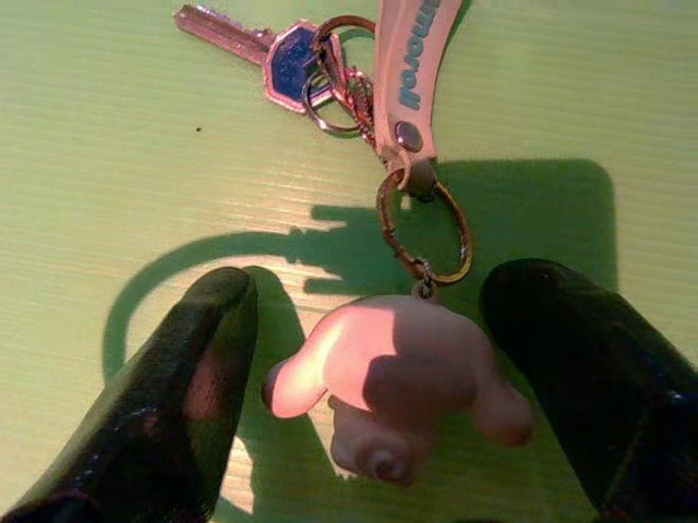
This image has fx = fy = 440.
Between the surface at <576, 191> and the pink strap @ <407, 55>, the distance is 0.052 m.
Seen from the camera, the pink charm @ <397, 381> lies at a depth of 0.081 m.
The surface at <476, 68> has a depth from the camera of 0.108 m.
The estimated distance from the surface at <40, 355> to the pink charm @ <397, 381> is 0.090 m.
